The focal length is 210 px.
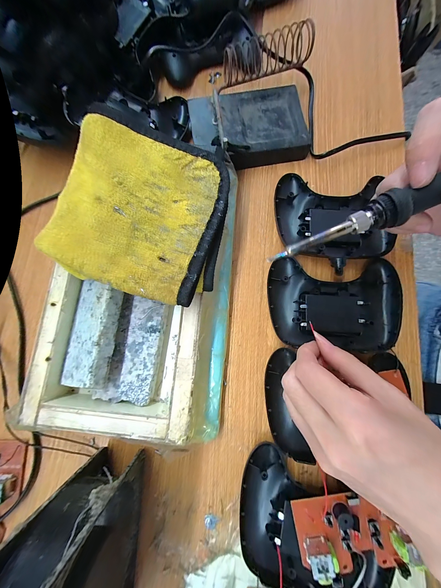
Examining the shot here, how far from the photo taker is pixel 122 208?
0.534ft

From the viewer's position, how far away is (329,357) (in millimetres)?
155

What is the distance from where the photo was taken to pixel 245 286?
8.67 inches

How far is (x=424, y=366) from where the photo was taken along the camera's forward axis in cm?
25.5

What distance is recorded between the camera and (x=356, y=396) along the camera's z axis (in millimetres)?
115

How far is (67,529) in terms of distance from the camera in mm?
128

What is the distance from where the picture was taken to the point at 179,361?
0.169m

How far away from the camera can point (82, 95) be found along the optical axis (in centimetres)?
22.1

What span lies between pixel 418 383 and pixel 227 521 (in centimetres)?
21.4

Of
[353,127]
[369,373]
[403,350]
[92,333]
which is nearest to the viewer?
[369,373]

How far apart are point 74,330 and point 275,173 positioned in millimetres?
269

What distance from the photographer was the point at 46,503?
0.414 feet

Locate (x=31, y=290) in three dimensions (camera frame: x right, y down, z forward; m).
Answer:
(-0.205, -0.004, 0.225)

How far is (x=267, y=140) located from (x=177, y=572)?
16.63 inches

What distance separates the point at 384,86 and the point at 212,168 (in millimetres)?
279

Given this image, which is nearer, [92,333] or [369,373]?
[369,373]

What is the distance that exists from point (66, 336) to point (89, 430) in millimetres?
79

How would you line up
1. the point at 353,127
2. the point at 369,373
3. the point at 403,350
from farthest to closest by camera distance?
the point at 353,127 → the point at 403,350 → the point at 369,373

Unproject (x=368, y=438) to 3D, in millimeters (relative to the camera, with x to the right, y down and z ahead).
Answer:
(73, 71, 102)

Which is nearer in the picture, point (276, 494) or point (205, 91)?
point (276, 494)

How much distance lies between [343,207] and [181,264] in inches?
7.34

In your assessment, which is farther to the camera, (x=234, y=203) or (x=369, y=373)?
(x=234, y=203)

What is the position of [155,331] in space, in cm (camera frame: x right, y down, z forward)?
(-5.9, 3.4, 18.8)
